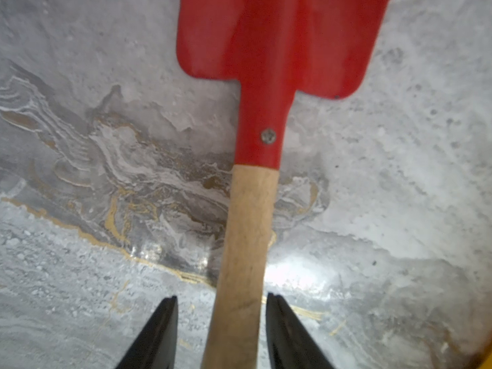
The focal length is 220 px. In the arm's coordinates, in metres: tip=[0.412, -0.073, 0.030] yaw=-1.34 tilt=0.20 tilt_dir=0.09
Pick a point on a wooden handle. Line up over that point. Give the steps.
Wooden handle: at (232, 336)
Going straight down, the gripper lands at: (221, 304)
Gap right in the picture ≈ 0.004 m
Gap up in the picture ≈ 0.007 m, ignoring height (the point only appears below the landing spot because of the viewpoint)
Picture right, in the arm's axes = (cos(yaw), sin(yaw)) = (cos(-1.34), sin(-1.34)) = (0.229, -0.973)
Picture up, in the arm's axes = (-sin(yaw), cos(yaw)) = (0.973, 0.229)
Move = gap right * picture right + gap up * picture up = 0.004 * (0.229, -0.973) + 0.007 * (0.973, 0.229) = (0.008, -0.002) m
New position = tip + move = (0.412, -0.073) + (0.008, -0.002) = (0.420, -0.075) m
Length of the move = sqrt(0.008^2 + (-0.002)^2) = 0.008 m
Already lined up (within 0.02 m)? 0.008 < 0.02, so yes
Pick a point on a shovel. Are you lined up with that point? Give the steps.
Shovel: at (279, 31)
Going straight down, the gripper lands at: (221, 304)
Gap right in the picture ≈ 0.021 m
Gap up in the picture ≈ 0.097 m
Picture right, in the arm's axes = (cos(yaw), sin(yaw)) = (cos(-1.34), sin(-1.34)) = (0.229, -0.973)
Picture up, in the arm's axes = (-sin(yaw), cos(yaw)) = (0.973, 0.229)
Move = gap right * picture right + gap up * picture up = 0.021 * (0.229, -0.973) + 0.097 * (0.973, 0.229) = (0.099, 0.002) m
New position = tip + move = (0.412, -0.073) + (0.099, 0.002) = (0.511, -0.071) m
Length of the move = sqrt(0.099^2 + 0.002^2) = 0.099 m
Lined up (within 0.02 m)? 0.099 >= 0.02, so no
